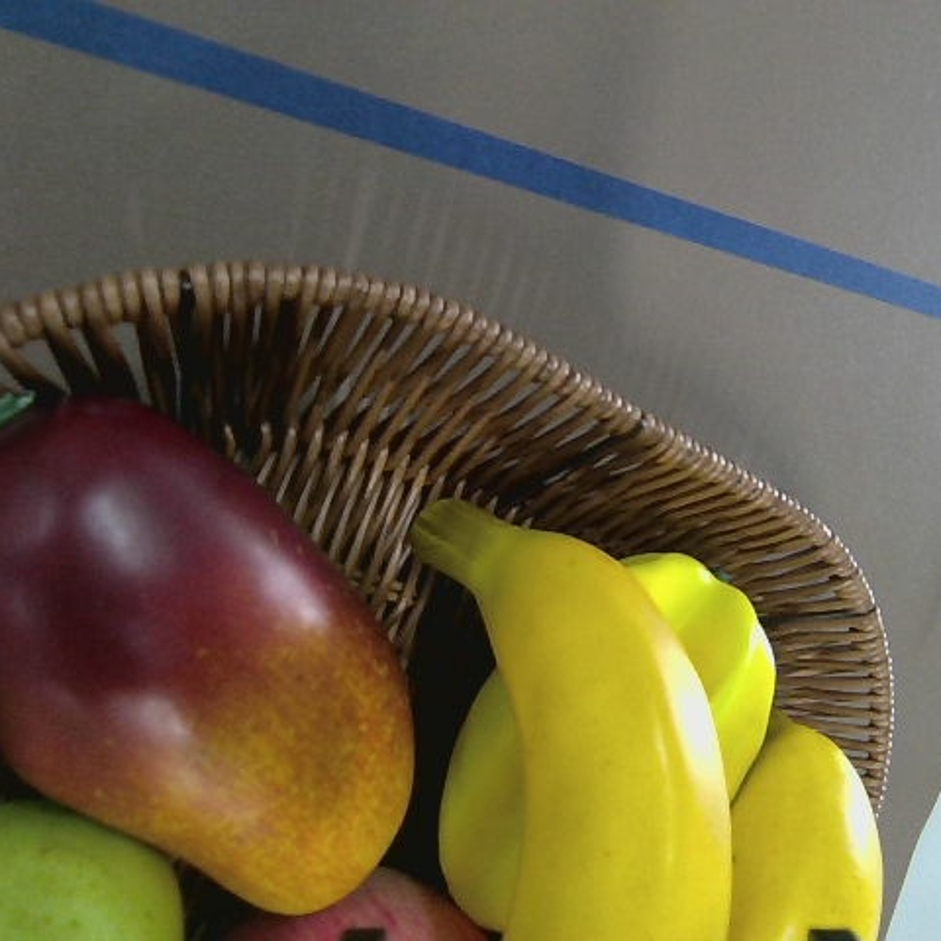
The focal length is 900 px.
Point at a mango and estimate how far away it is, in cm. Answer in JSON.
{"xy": [146, 647], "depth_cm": 15.2}
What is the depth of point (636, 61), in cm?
23.2
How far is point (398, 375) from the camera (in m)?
0.20
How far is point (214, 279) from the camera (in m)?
0.16
